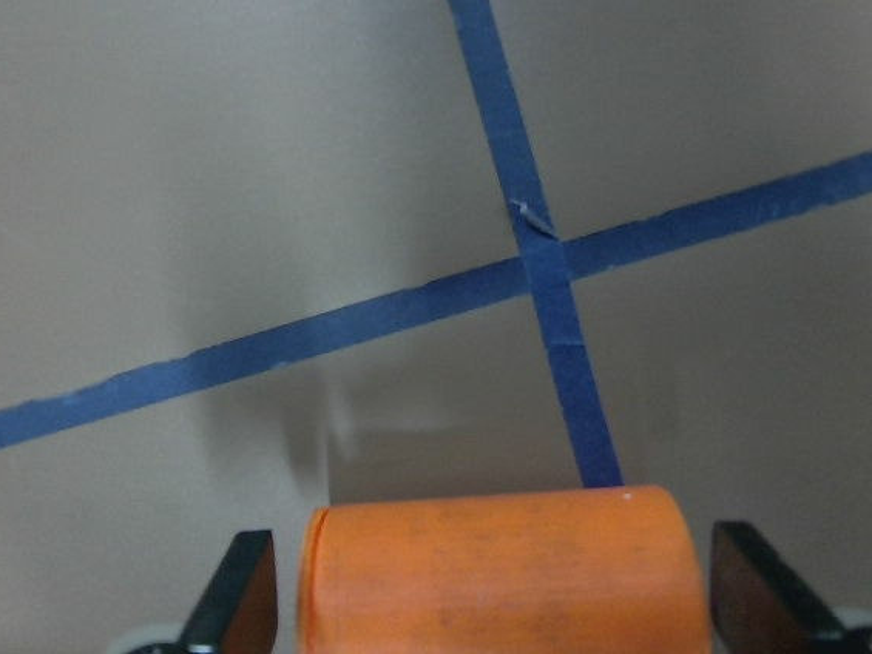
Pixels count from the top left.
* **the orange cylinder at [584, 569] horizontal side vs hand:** Right.
